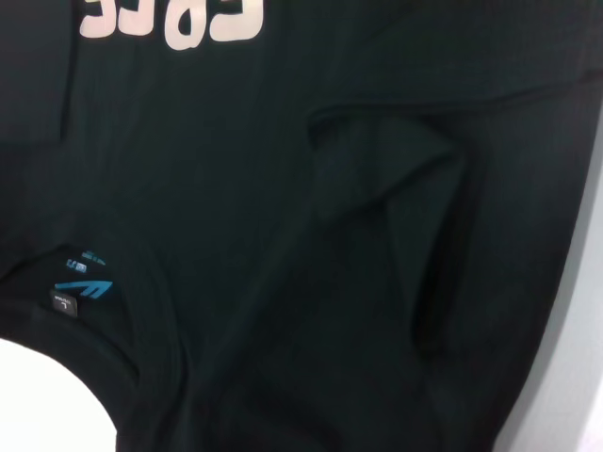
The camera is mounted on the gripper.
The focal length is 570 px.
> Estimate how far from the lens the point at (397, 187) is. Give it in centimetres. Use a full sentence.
The distance between the lens and the point at (397, 187) is 22.4 cm.
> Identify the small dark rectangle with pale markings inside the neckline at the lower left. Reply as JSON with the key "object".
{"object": "clothing tag"}
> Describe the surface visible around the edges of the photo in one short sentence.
It is a plain, pale white or light grey surface.
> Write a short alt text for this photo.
Close-up of a rumpled dark T-shirt with pale lettering
